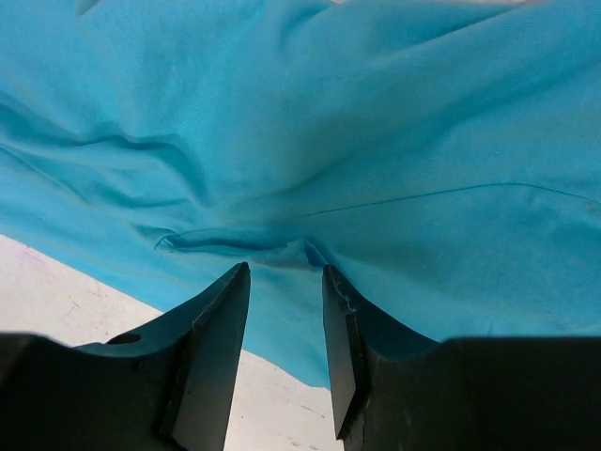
Between the teal cloth at (x=376, y=123) and the spot at pixel (x=65, y=42), the object deeper in the scene is the spot at pixel (x=65, y=42).
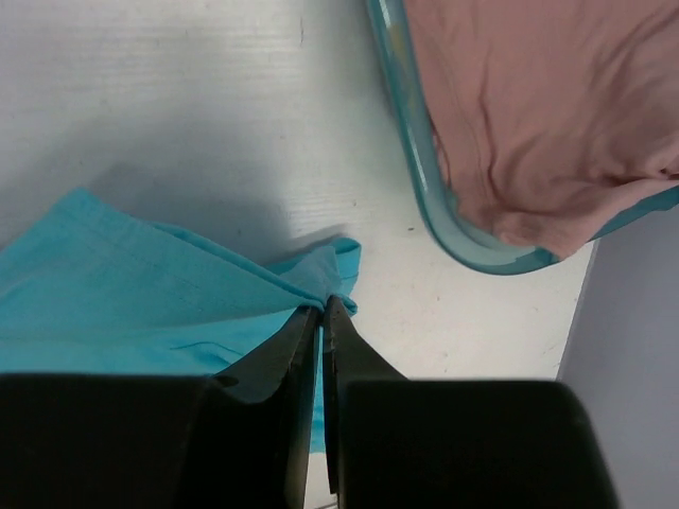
Between the translucent tub at (x=420, y=160) and the dusty-pink t-shirt at (x=532, y=117), the object deeper in the scene is the dusty-pink t-shirt.
